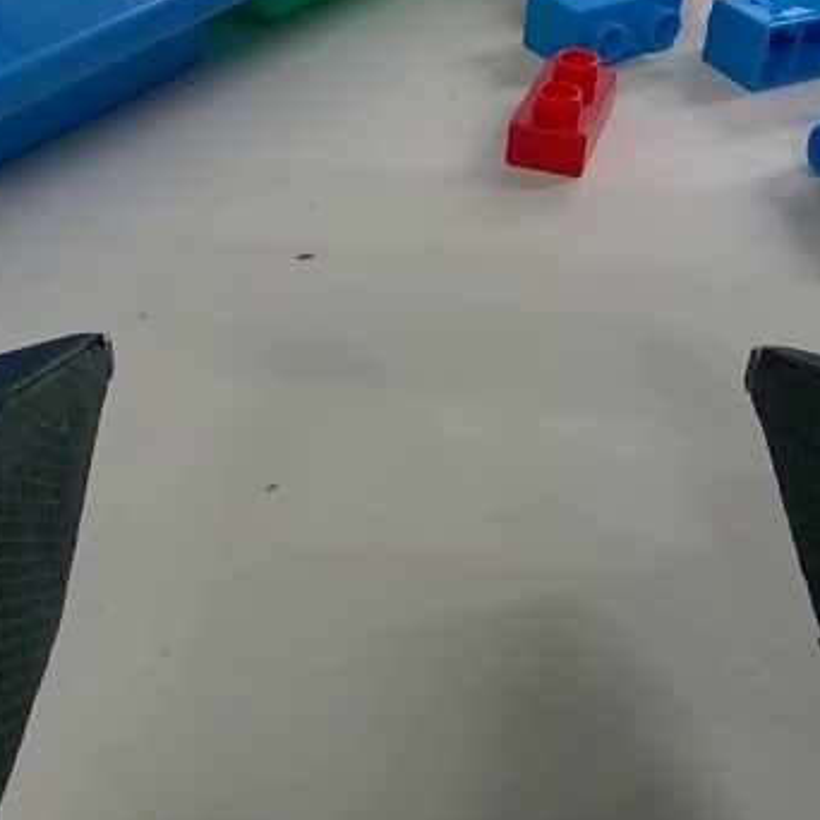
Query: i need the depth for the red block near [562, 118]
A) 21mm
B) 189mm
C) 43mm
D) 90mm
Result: B
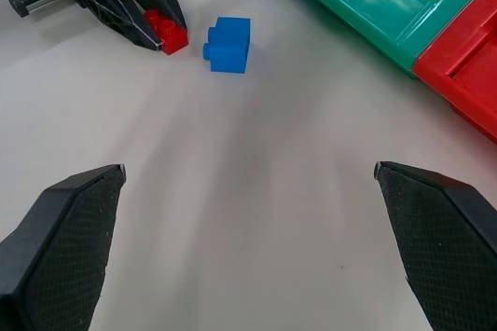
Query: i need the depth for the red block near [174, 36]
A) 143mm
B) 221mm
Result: B
